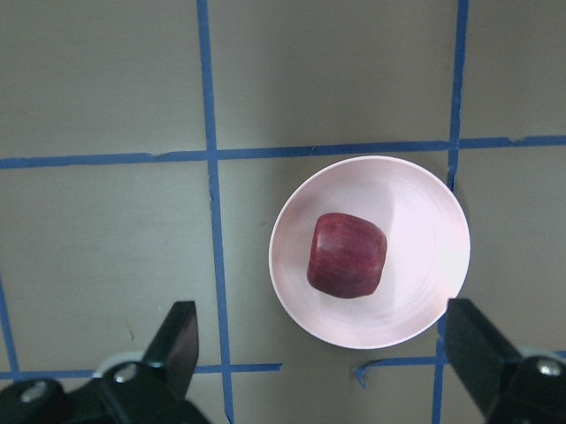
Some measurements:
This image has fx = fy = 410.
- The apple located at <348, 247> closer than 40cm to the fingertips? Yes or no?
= Yes
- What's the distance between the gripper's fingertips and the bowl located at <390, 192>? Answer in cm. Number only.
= 27.5
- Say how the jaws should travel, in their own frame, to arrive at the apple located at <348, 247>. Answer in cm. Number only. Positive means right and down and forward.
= 3.5, 3.4, 19.5
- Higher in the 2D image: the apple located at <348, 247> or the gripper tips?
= The apple located at <348, 247>
